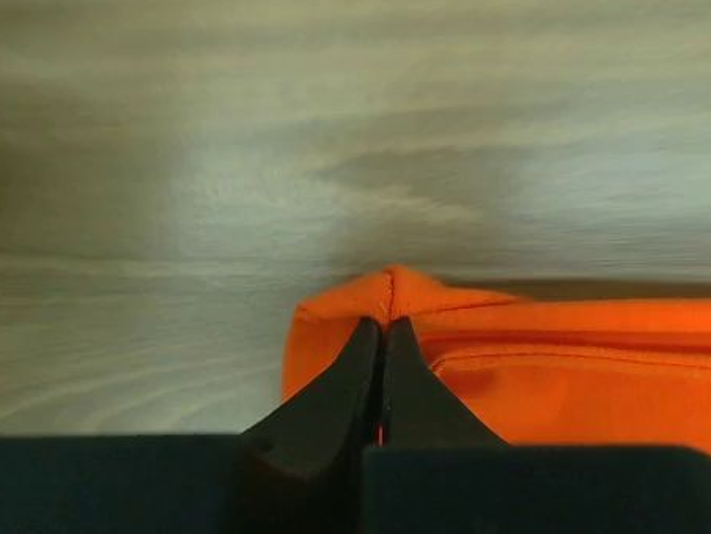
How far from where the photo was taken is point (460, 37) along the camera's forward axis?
0.564 feet

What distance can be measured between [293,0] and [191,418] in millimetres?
126

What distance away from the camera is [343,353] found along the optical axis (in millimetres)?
118

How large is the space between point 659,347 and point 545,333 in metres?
0.04

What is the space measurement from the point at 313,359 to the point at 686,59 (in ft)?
0.46

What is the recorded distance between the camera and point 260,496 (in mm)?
43

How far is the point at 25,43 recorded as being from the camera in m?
0.18

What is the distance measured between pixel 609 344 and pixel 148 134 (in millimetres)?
149

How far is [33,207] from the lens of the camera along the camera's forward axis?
0.607 feet

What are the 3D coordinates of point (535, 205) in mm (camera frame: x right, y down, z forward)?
(53, -18, 178)

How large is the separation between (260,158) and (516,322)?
0.292 ft

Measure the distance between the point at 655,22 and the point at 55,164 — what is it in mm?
177

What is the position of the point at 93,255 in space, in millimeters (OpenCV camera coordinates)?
(-76, -3, 186)

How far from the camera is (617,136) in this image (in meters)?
0.17

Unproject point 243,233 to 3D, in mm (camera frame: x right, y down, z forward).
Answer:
(-32, -10, 183)

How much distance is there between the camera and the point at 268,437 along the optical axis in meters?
0.08

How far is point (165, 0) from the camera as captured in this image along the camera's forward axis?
17.5 centimetres

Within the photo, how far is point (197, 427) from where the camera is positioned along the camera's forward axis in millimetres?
193
